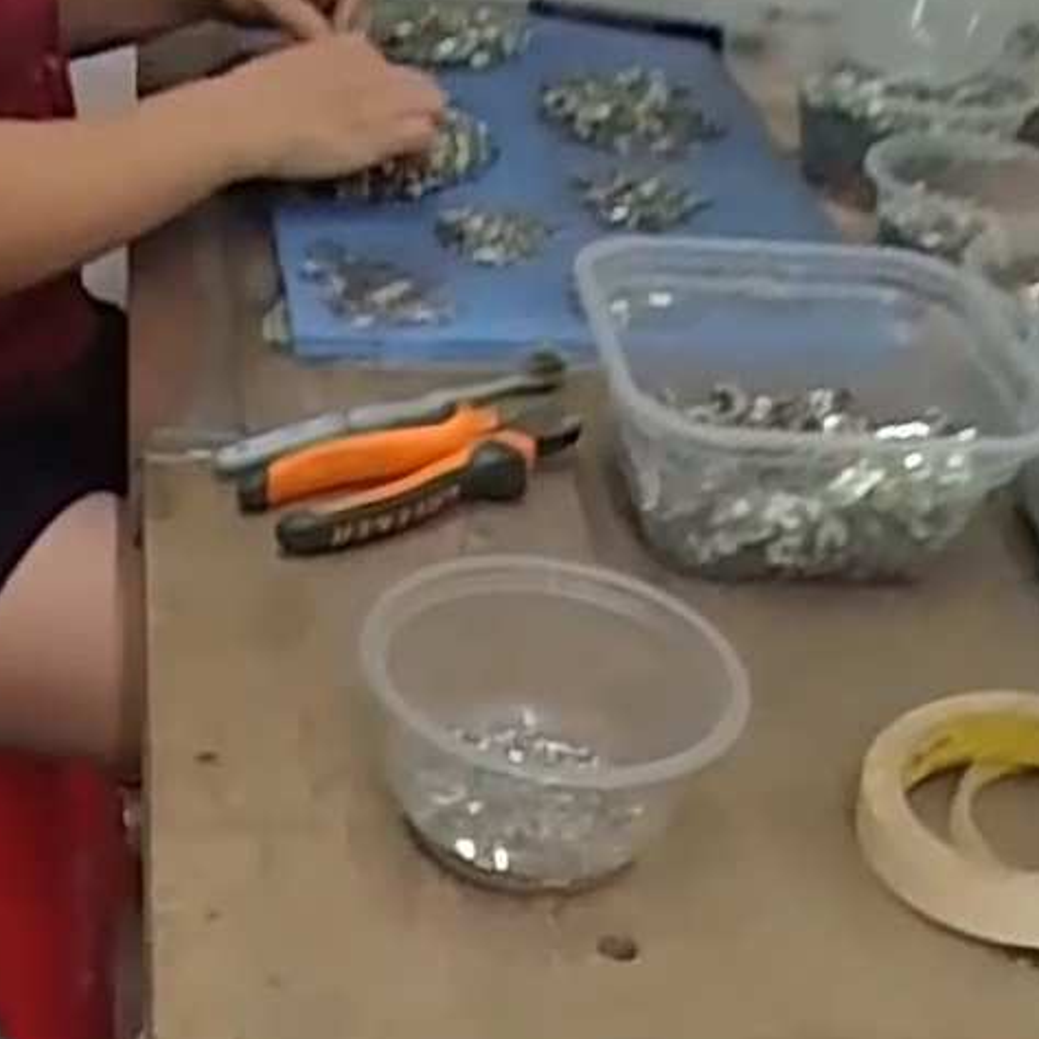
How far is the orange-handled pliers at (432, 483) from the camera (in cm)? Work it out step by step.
Edge pixels: (243, 507), (582, 422)
Real size across the line of sight ≈ 14.2 cm
Size in the image = sqrt((582 - 243)^2 + (507 - 422)^2) = 349 px
Focal length ≈ 1740 px
Distance = focal length * real size / size in the image = 1740 * 14.2 / 349 = 70.8 cm
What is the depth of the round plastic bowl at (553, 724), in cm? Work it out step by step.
Edge pixels: (368, 692), (751, 692)
Real size across the line of sight ≈ 12.1 cm
Size in the image = 751 - 368 = 383 px
Distance = focal length * real size / size in the image = 1740 * 12.1 / 383 = 55.0 cm
